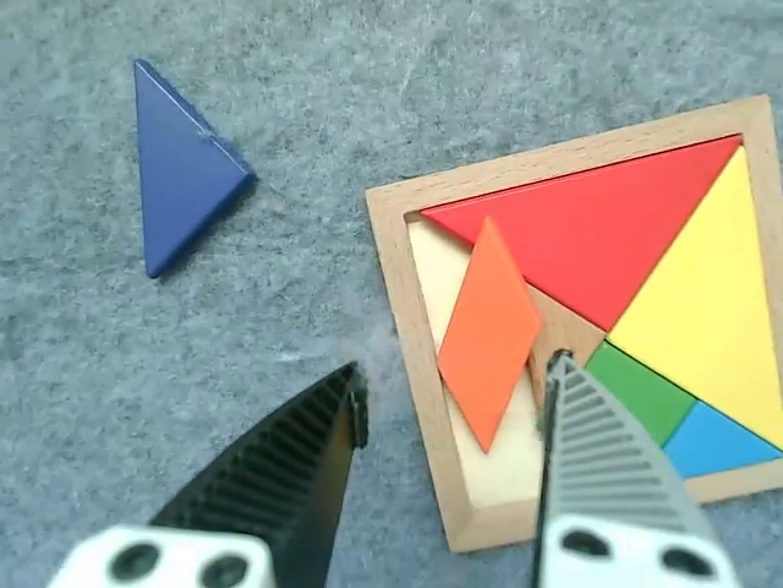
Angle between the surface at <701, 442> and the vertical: 89°
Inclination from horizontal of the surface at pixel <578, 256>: 1°
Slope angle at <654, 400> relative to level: 1°
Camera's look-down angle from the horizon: 83°
